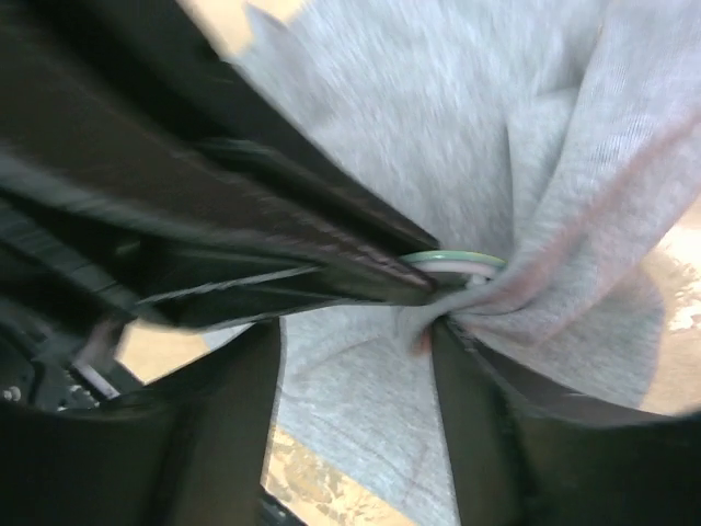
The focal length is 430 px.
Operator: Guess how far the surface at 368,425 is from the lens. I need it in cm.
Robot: about 25.4 centimetres
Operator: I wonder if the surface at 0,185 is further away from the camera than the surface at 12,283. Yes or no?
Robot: no
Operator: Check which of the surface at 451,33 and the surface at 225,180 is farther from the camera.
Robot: the surface at 451,33
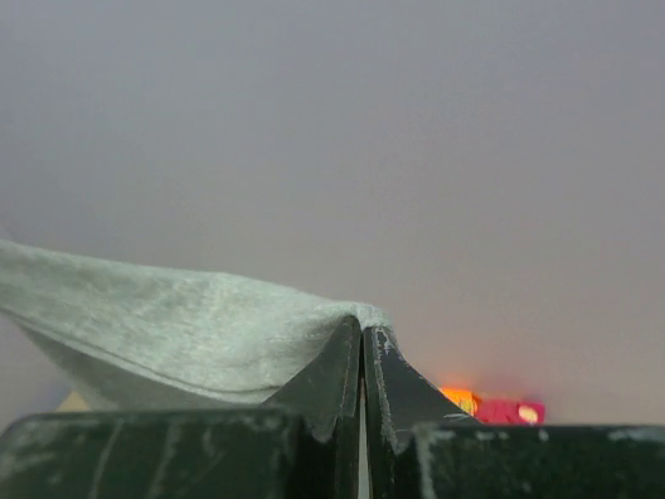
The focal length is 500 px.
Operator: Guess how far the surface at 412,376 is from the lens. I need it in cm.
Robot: about 9.5 centimetres
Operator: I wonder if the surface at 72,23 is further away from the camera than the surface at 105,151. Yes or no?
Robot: no
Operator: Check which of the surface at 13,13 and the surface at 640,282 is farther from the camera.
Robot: the surface at 13,13
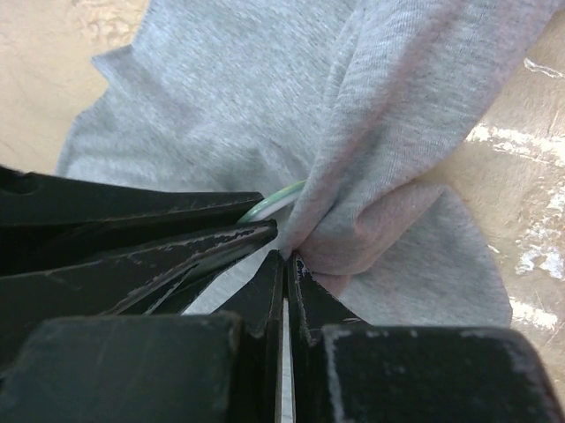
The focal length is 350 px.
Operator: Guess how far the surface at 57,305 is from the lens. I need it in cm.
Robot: about 7.2 centimetres
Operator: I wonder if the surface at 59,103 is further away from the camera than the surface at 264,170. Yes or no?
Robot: yes
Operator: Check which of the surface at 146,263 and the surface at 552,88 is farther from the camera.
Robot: the surface at 552,88
